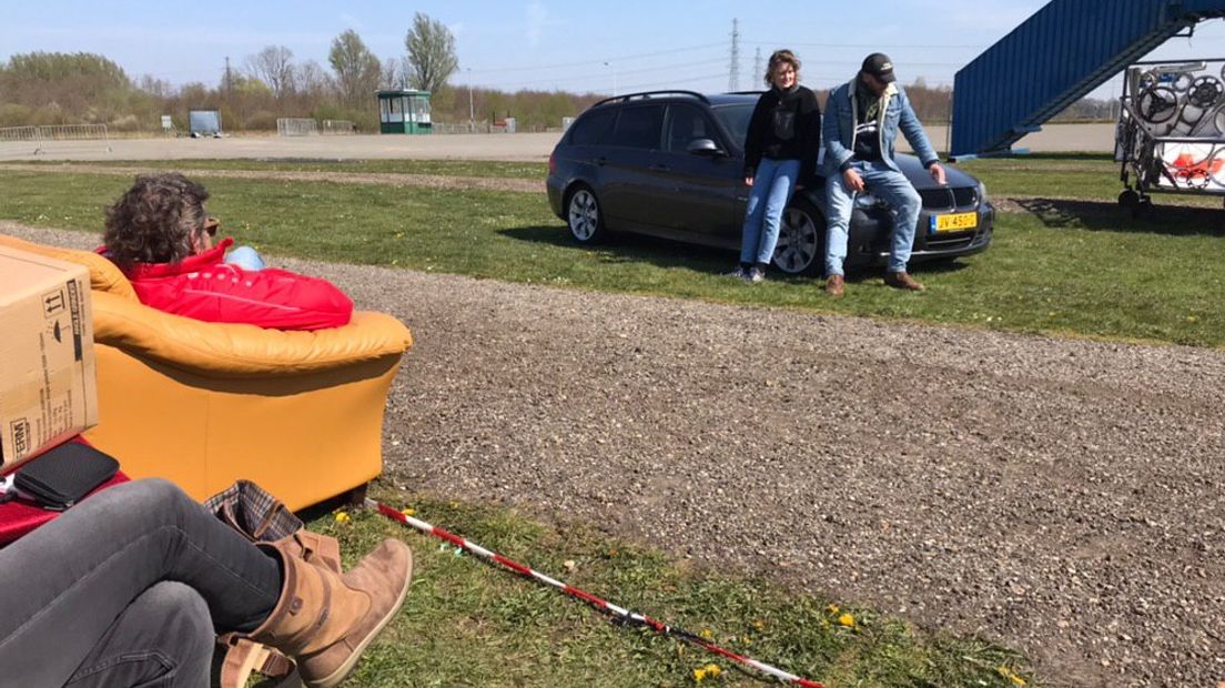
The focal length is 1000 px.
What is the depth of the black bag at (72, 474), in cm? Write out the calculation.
Opposite edges: (11, 499), (103, 452)
Actual size ≈ 22.9 cm
Apparent size = sqrt((103 - 11)^2 + (499 - 452)^2) = 103 px
Depth = focal length * actual size / apparent size = 1000 * 22.9 / 103 = 222.3 cm
